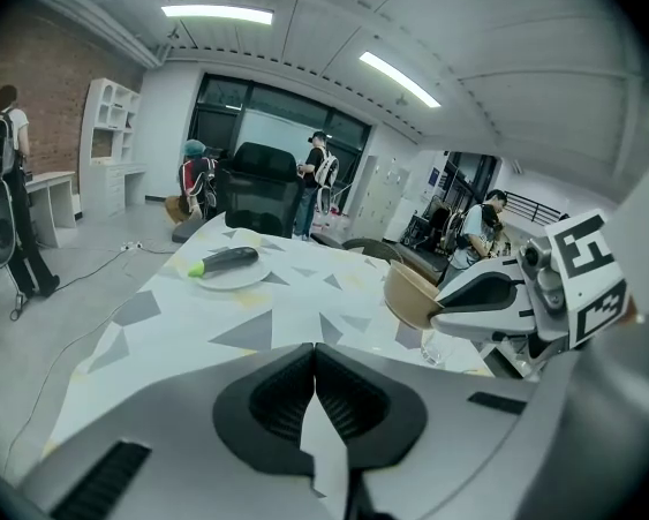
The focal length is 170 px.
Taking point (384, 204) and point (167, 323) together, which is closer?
point (167, 323)

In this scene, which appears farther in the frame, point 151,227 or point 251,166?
point 151,227

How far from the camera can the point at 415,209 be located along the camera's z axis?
396.8cm

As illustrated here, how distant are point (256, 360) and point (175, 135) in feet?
12.503

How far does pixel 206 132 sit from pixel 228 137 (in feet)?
1.493

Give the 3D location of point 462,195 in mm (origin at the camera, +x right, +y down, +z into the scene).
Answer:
(4538, -2073, 4718)

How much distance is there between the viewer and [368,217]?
3.515 meters

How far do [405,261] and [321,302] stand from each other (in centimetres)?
334.4

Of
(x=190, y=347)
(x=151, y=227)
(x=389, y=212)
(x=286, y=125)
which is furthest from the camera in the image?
(x=389, y=212)

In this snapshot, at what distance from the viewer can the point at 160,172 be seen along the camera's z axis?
6.933 feet

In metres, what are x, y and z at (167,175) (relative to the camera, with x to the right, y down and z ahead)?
(-2.736, -1.493, 2.201)

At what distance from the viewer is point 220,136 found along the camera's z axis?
8.384 ft

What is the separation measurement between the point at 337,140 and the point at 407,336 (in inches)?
157.13

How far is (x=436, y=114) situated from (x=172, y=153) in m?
4.654

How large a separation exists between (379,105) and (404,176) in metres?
1.549

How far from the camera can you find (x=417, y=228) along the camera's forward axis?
4.218 m

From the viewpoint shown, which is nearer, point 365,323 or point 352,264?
point 365,323

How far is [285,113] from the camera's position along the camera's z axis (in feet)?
8.966

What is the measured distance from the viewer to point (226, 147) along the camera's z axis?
8.808 feet

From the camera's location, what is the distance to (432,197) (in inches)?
168.09

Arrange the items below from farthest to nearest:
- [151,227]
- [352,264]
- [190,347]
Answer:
[151,227] → [352,264] → [190,347]

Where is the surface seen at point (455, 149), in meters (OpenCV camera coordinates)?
(2.647, -2.173, 2.681)

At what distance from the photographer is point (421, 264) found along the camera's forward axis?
9.746 ft
